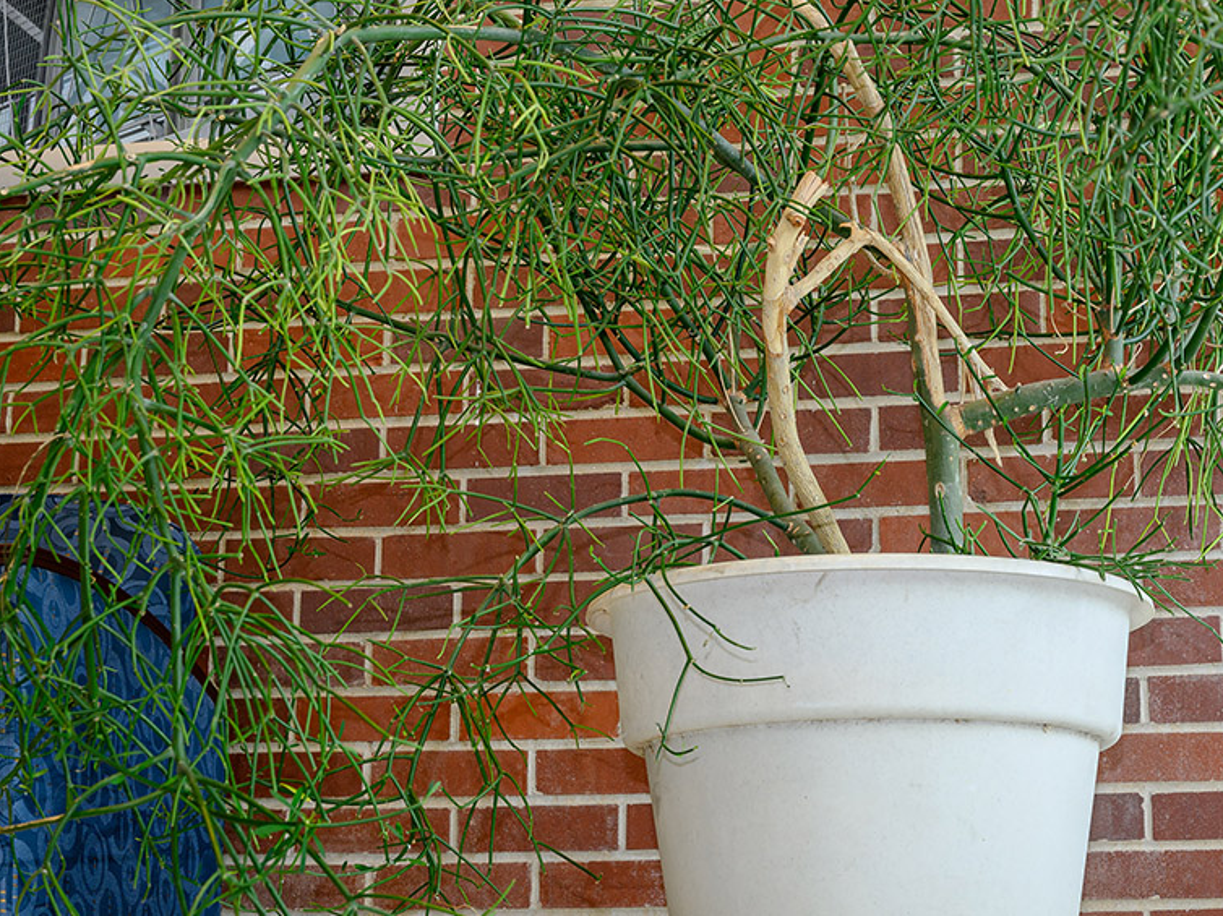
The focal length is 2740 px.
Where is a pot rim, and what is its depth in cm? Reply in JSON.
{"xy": [884, 565], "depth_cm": 239.3}
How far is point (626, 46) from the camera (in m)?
2.547
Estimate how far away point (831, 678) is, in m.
2.390
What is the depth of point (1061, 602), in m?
2.442
